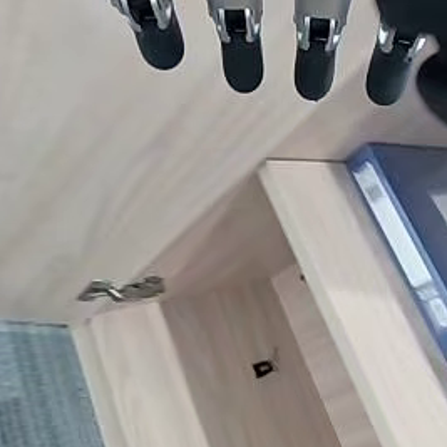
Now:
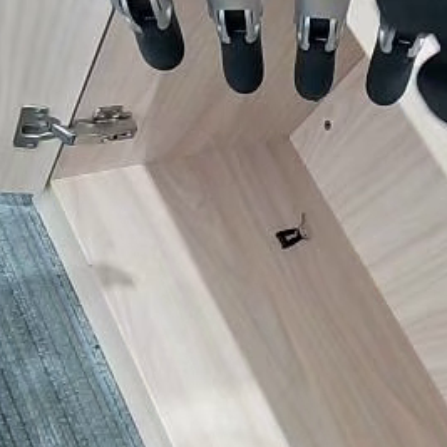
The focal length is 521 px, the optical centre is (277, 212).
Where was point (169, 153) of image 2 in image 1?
[179, 294]
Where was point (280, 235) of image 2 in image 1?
[256, 366]
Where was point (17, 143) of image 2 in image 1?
[81, 298]
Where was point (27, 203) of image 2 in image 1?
[65, 327]
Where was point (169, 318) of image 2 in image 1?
[166, 436]
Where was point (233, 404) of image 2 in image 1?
out of view
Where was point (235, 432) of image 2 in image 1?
out of view
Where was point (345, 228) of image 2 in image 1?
[308, 363]
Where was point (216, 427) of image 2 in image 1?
out of view
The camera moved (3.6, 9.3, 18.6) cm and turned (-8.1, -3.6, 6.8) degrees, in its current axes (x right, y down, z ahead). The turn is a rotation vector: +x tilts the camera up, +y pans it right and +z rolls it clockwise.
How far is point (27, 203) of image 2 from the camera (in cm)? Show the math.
Same point in image 1: (65, 327)
Lens distortion: small
Without the rotation = (65, 327) rotated by (8.1, 3.6, -6.8) degrees = (117, 271)
Disparity in x = 117 - 27 = 90 px
Pixels from centre = 117 - 277 = -160 px
Depth = (focal length · move right - pixels from centre · move ahead) / disparity = (521 · 3.6 - (-160) · 18.6) / 90 = (1875.6 - (-2976)) / 90 = 4851.6 / 90 = 53.9 cm
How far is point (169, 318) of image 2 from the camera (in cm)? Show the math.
Same point in image 1: (166, 436)
Lens distortion: small
Without the rotation = (166, 436) rotated by (8.1, 3.6, -6.8) degrees = (226, 360)
Disparity in x = 226 - 169 = 57 px
Pixels from centre = 226 - 277 = -51 px
Depth = (focal length · move right - pixels from centre · move ahead) / disparity = (521 · 3.6 - (-51) · 18.6) / 57 = (1875.6 - (-948.6)) / 57 = 2824.2 / 57 = 49.5 cm
